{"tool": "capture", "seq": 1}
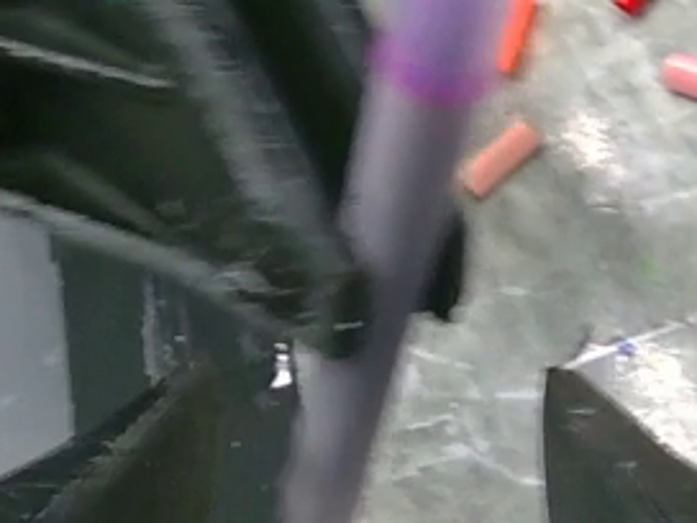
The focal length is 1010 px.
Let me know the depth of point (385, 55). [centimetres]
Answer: 10 cm
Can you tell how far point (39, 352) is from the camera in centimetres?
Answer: 48 cm
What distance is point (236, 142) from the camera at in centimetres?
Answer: 11 cm
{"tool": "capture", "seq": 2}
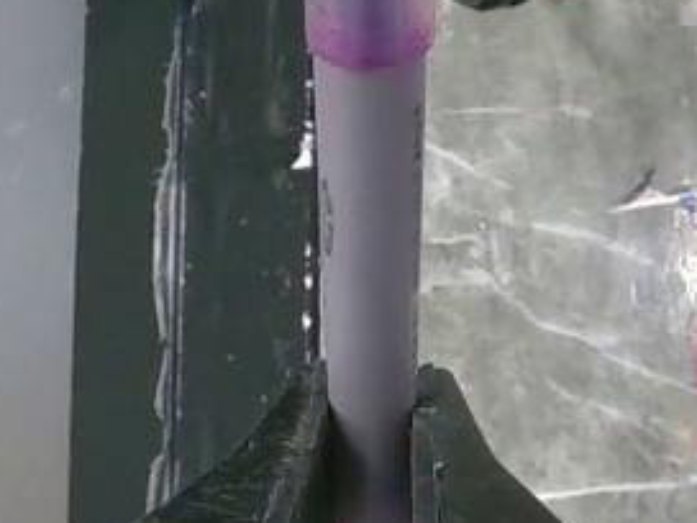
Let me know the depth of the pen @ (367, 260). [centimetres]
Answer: 12 cm
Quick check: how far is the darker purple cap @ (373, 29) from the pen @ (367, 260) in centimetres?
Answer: 3 cm
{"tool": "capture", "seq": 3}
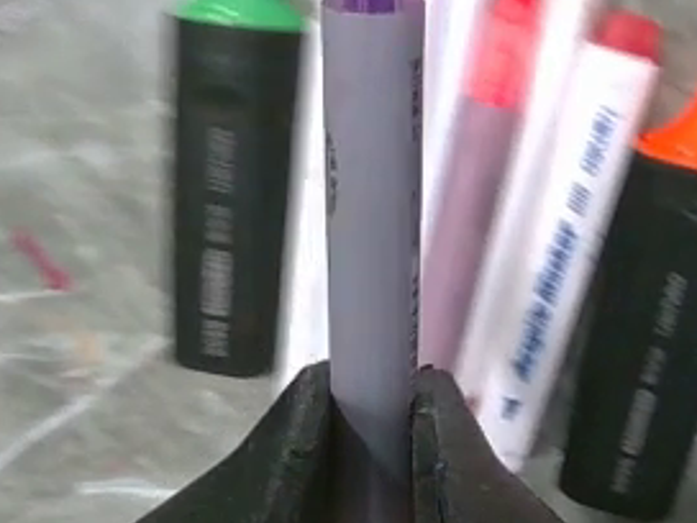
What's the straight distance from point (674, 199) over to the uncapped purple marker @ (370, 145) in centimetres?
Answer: 8 cm
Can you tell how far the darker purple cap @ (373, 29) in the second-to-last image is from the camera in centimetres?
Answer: 10 cm
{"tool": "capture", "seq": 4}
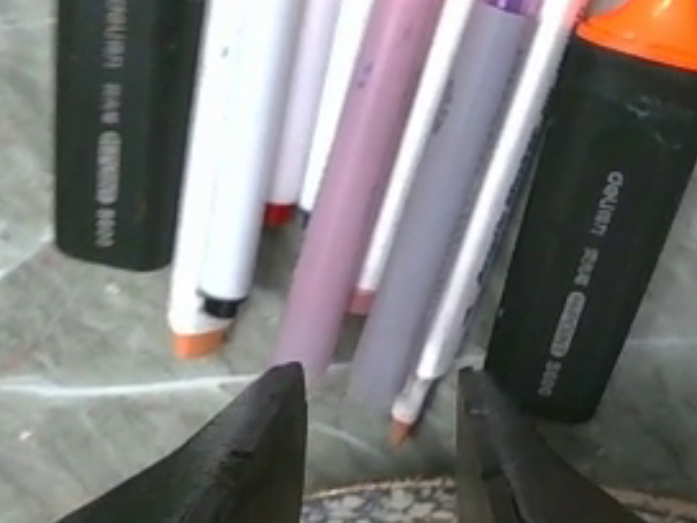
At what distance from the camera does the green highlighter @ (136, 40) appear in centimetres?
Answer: 18 cm
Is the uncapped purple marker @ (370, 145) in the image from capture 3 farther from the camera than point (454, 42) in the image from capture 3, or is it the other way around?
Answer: Point (454, 42) in the image from capture 3
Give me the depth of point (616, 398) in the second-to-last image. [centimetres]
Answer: 19 cm
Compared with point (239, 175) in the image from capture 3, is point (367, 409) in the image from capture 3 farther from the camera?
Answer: No
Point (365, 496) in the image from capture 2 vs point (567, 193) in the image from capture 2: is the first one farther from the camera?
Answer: No
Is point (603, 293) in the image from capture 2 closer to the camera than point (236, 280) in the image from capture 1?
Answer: No
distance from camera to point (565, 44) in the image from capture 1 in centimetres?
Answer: 36 cm
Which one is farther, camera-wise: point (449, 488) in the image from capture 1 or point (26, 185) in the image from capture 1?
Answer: Point (449, 488) in the image from capture 1
